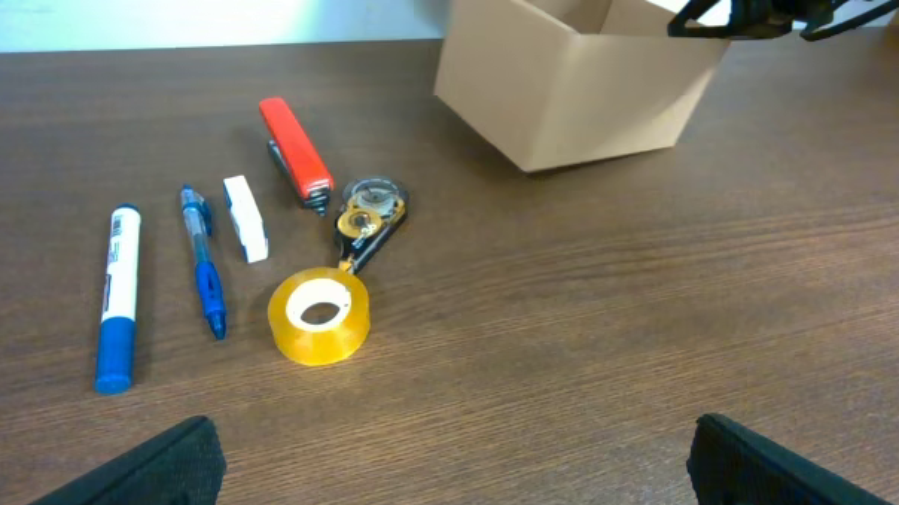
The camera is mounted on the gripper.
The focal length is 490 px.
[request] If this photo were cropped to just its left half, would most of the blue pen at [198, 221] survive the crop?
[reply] yes
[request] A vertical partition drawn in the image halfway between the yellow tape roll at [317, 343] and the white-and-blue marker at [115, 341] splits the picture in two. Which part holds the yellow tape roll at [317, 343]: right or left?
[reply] right
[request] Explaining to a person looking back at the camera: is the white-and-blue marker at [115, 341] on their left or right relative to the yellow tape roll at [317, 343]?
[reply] right
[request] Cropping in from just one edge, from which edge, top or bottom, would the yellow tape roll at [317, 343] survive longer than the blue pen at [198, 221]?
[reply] top
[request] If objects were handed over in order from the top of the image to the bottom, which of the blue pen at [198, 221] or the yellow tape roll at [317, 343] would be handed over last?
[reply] the yellow tape roll
